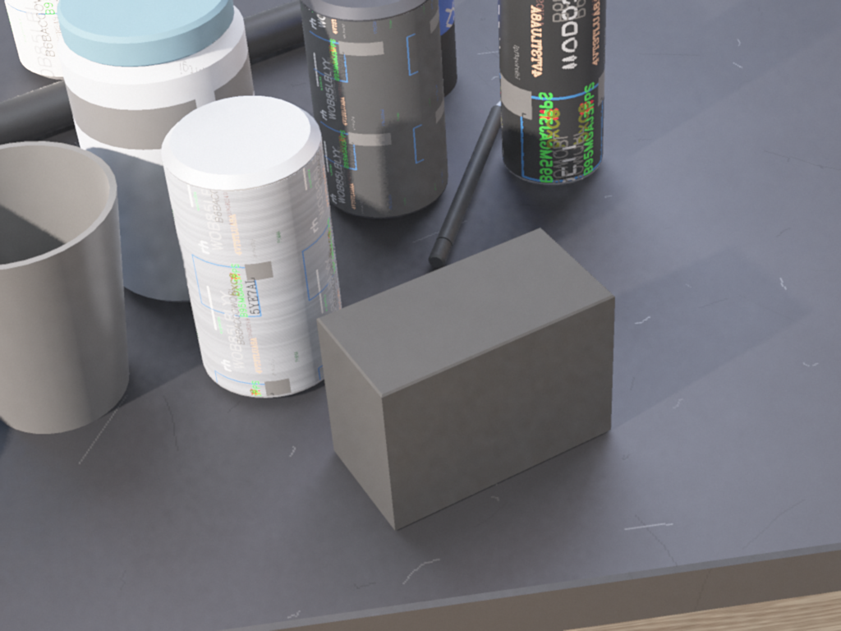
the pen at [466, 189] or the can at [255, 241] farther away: the pen
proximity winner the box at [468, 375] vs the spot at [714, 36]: the box at [468, 375]
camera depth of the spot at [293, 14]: 91 centimetres
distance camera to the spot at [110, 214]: 63 centimetres
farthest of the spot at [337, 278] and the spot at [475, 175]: the spot at [475, 175]
